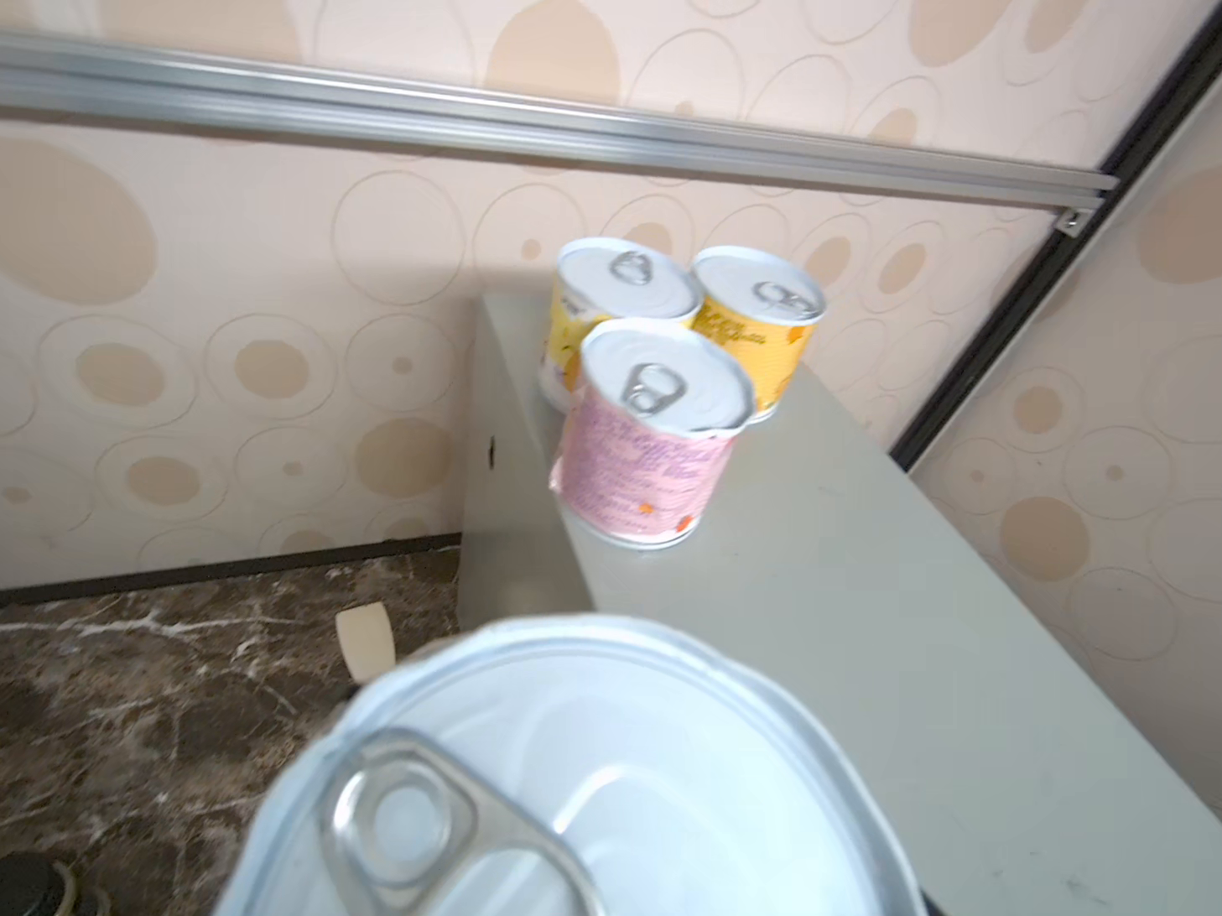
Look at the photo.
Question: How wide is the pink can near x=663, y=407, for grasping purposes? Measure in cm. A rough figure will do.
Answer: 6 centimeters

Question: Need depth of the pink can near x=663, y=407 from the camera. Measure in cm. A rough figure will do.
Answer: 21 centimeters

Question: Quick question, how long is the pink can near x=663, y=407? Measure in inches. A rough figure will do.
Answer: 4 inches

